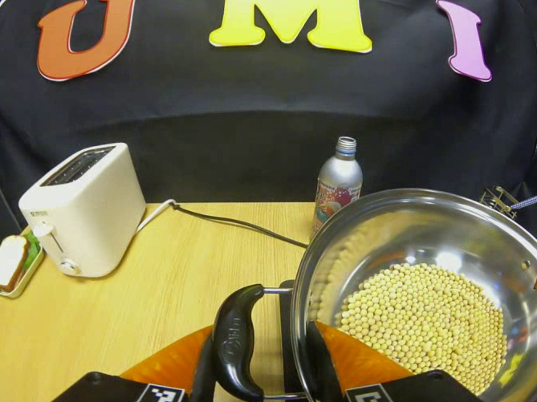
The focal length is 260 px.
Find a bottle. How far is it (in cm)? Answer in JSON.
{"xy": [340, 179], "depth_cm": 30.3}
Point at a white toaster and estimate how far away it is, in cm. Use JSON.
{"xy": [83, 205], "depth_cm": 26.3}
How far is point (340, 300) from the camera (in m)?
0.19
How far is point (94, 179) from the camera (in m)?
0.28
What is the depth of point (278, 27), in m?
0.39
